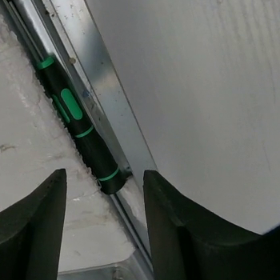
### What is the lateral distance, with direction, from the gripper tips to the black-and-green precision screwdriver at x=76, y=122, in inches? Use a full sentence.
The lateral offset of the black-and-green precision screwdriver at x=76, y=122 from the gripper fingertips is 0.6 inches to the left.

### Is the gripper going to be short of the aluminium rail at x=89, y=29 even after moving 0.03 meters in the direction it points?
Yes.

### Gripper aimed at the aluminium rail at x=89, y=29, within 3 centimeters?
No.

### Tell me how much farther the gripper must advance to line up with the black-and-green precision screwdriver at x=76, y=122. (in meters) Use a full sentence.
Moving straight along its axis, the tool tip reaches the level of the black-and-green precision screwdriver at x=76, y=122 after 0.044 meters.

